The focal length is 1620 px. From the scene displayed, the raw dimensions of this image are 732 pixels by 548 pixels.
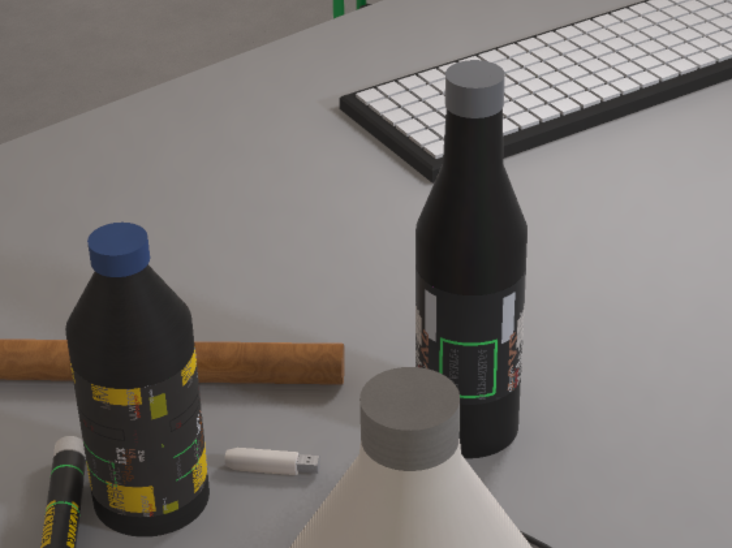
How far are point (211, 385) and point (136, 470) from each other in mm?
142

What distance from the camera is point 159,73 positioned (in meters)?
2.833

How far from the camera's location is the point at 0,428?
95.8 cm

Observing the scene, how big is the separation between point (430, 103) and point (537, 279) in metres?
0.219

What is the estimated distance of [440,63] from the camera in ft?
4.344

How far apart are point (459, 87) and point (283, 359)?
23.5 cm

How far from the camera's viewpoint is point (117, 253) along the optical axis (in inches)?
31.38

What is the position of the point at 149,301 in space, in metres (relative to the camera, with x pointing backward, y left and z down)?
(-0.814, 0.109, 0.014)

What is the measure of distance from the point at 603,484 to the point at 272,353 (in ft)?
0.693

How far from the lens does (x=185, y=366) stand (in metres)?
0.836

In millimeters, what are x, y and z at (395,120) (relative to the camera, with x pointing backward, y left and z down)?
(-1215, -22, -115)

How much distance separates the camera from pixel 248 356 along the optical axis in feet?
3.191

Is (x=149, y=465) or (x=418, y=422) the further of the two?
(x=149, y=465)

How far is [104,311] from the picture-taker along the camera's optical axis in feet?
2.658

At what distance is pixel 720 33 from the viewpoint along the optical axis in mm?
1319
